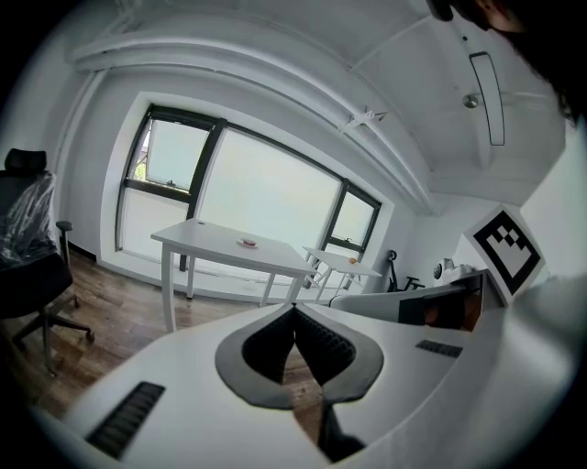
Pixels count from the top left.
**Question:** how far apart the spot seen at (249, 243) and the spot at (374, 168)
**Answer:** The vector from the spot seen at (249, 243) to the spot at (374, 168) has a length of 177 centimeters.

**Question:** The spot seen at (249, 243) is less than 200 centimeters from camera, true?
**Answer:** yes

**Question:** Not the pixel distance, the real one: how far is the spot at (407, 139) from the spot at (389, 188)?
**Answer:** The spot at (389, 188) lies at a distance from the spot at (407, 139) of about 81 centimeters.

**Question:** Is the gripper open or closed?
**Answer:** The gripper is closed, with the tips of its two fingers meeting.

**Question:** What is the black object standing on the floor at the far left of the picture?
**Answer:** It is a black office chair.

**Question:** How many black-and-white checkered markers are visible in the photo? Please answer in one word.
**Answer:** One

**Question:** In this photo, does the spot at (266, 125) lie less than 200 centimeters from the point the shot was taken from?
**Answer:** yes

